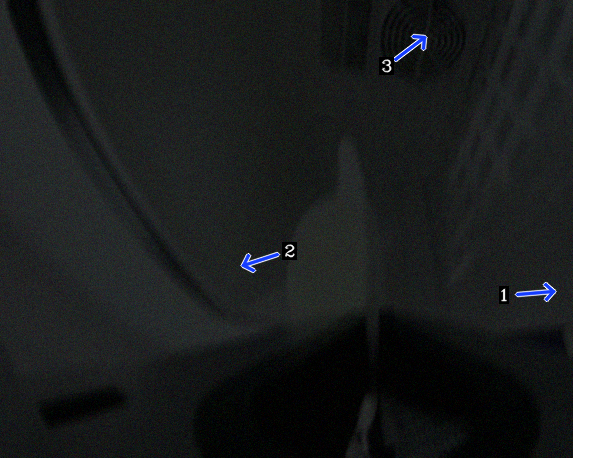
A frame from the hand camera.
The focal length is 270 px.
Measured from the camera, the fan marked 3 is 18 centimeters away.
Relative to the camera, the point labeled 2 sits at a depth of 25 centimeters.
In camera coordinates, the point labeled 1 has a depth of 20 centimeters.
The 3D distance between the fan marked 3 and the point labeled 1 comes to 30 centimeters.
